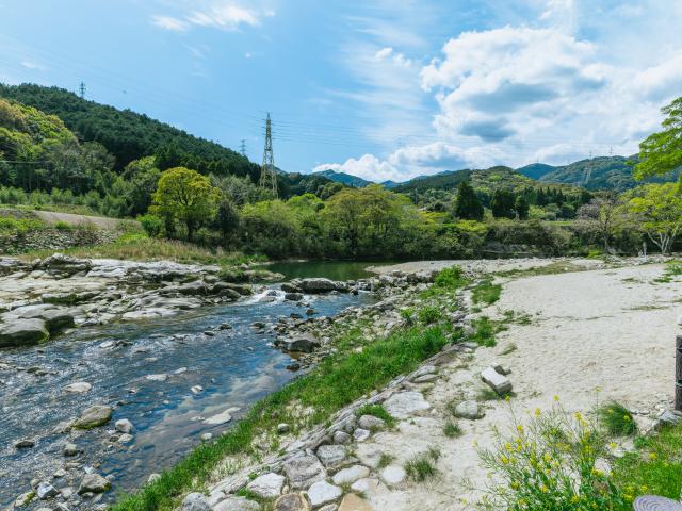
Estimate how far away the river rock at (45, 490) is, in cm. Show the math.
Opposite edges: (36, 491), (58, 491)
Physical size ≈ 32.2 cm
Size in the image = 58 − 36 = 22 px
Focal length ≈ 360 px
Distance from the camera = focal length × physical size / size in the image = 360 × 32.2 / 22 = 526.9 cm
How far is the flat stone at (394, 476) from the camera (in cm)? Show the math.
Opposite edges: (379, 474), (406, 474)
Physical size ≈ 32.1 cm
Size in the image = 406 − 379 = 27 px
Distance from the camera = focal length × physical size / size in the image = 360 × 32.1 / 27 = 428.0 cm
